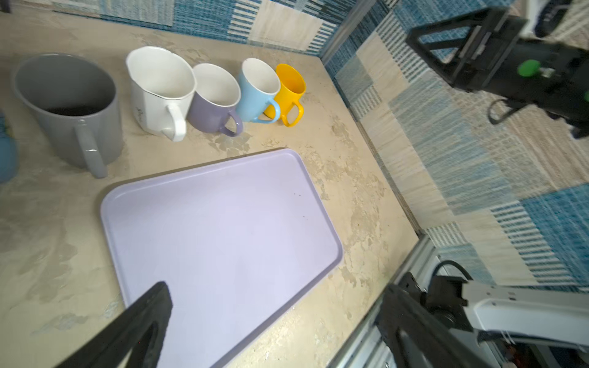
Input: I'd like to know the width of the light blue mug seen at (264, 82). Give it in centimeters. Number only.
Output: 7.6
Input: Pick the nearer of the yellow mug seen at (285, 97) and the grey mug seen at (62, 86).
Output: grey mug
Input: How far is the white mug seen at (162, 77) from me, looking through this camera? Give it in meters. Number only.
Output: 0.320
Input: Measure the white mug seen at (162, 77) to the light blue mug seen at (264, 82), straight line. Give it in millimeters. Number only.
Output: 198
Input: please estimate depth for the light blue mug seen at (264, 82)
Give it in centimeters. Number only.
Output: 44.3
